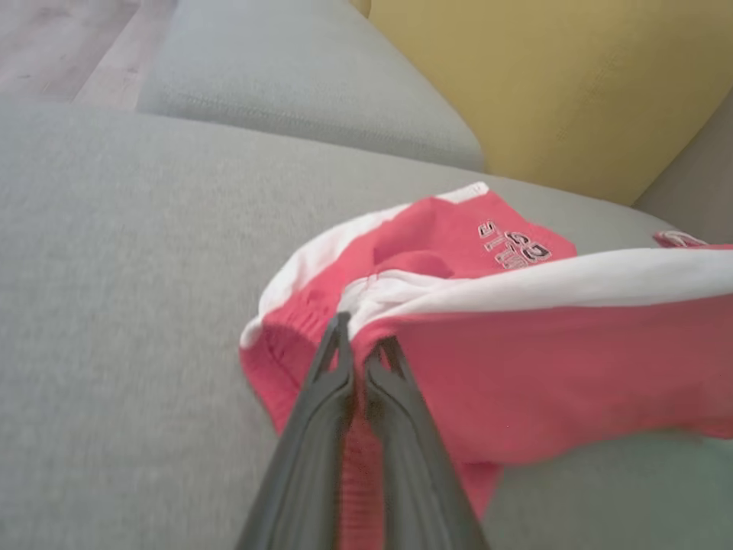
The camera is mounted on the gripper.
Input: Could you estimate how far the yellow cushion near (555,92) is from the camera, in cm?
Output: 61.7 cm
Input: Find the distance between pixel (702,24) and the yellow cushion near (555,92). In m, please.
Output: 0.205 m
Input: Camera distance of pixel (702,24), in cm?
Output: 52.7 cm
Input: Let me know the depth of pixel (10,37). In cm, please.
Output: 117.0 cm
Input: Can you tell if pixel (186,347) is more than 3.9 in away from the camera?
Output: yes
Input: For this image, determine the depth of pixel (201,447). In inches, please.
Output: 5.9 in
